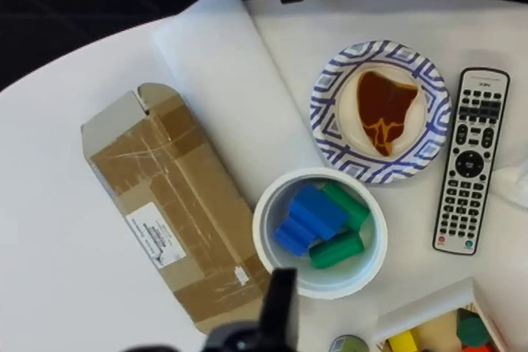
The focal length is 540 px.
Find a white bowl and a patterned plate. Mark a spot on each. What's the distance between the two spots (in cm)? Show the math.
White bowl: at (325, 283), depth ≈ 63.6 cm
Patterned plate: at (351, 154), depth ≈ 61.7 cm
Offset in the image plane ≈ 15.2 cm
Depth offset = 63.6 − 61.7 = 1.9 cm
Total distance = √(offset in the image plane² + depth offset²) = √(15.2² + 1.9²) = 15.3 cm
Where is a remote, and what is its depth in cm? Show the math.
Position in the image: (482, 88)
Opposite edges: (452, 253), (486, 68)
Size in the image = √((486 − 452)² + (253 − 68)²) = 188 px
True size ≈ 20.6 cm
Distance from the camera = focal length × true size / size in the image = 540 × 20.6 / 188 = 59.2 cm
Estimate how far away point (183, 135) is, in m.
0.613
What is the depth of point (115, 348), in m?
0.794
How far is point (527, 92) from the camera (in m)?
0.579
